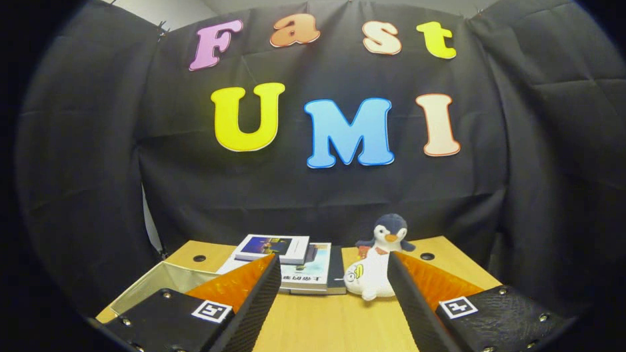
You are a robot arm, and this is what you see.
<question>Depth order question: does the penguin toy seen at <375, 259> come after the spot at pixel <248, 167> going away from the camera?</question>
<answer>No</answer>
<question>Give me the depth of the spot at pixel <424, 225>. Round it.</question>
<answer>0.80 m</answer>
<question>From where this photo was taken, how far away is the spot at pixel <263, 135>? Round it.</question>
<answer>0.85 m</answer>
<question>How distant is the penguin toy seen at <375, 259> from the spot at pixel <488, 191>? Round it.</question>
<answer>0.65 m</answer>
<question>the spot at pixel <517, 158> further than 0.3 m from cam</question>
<answer>Yes</answer>
<question>What's the depth of the spot at pixel <313, 41> in this frame? Round it.</question>
<answer>0.77 m</answer>
<question>For this image, determine the depth of the spot at pixel <415, 153>. Round it.</question>
<answer>0.80 m</answer>
<question>What's the depth of the spot at pixel <488, 191> in this frame? Round it.</question>
<answer>0.73 m</answer>
